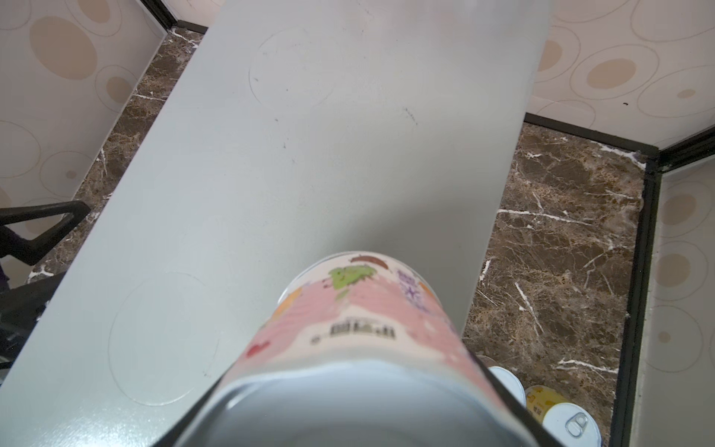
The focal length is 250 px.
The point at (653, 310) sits 0.460 m from the camera.
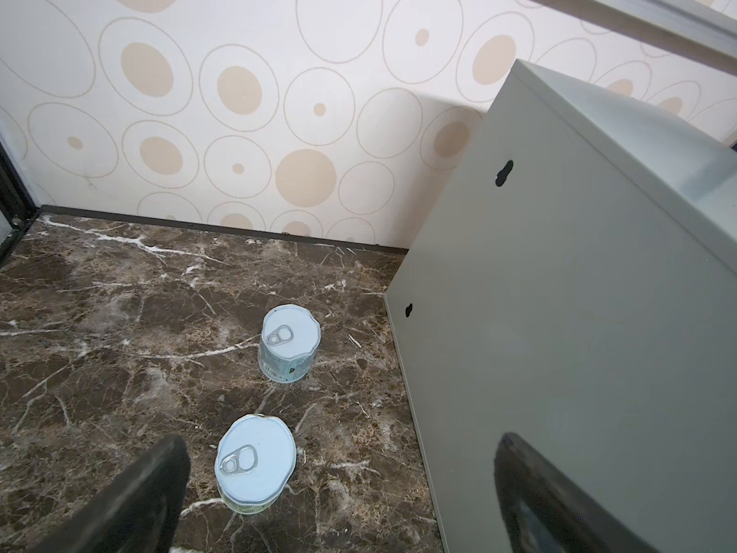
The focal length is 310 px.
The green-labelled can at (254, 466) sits 0.282 m from the camera.
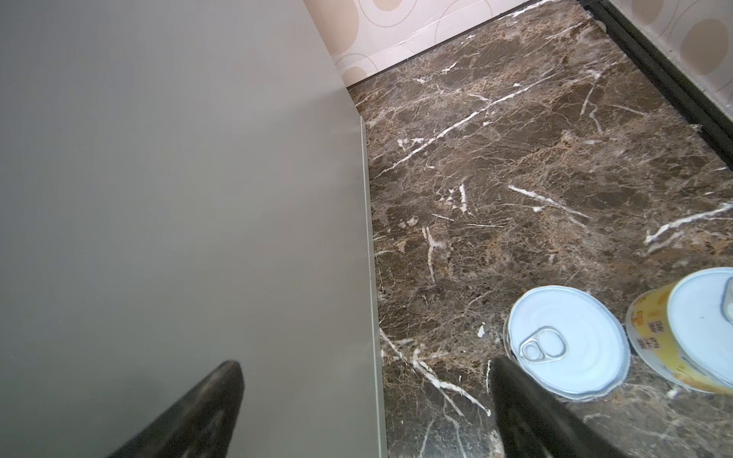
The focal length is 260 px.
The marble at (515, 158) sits 0.329 m from the camera.
